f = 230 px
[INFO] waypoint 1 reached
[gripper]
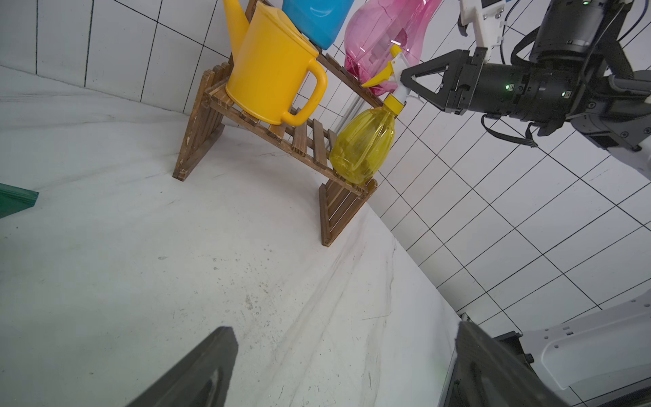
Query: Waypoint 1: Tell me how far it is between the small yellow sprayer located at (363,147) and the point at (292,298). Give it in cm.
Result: 23.8 centimetres
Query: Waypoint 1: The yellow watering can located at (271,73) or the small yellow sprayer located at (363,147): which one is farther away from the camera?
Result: the small yellow sprayer
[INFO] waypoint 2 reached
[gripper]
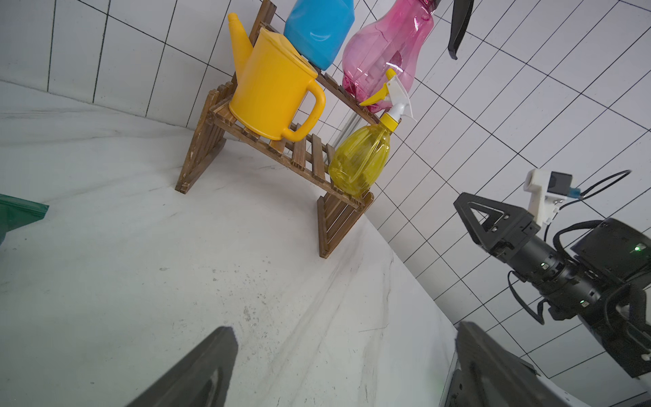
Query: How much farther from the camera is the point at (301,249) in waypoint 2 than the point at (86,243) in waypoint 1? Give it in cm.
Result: 22.8 centimetres
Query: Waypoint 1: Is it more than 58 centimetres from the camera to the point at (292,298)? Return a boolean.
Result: false
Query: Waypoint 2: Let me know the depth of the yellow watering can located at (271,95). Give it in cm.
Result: 32.0 centimetres
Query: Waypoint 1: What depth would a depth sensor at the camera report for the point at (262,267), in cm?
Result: 34.3 centimetres
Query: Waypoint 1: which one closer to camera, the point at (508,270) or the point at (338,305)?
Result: the point at (338,305)
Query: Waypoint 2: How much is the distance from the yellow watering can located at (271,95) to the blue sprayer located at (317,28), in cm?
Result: 11.3 centimetres
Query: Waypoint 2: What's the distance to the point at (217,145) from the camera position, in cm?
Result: 49.1 centimetres
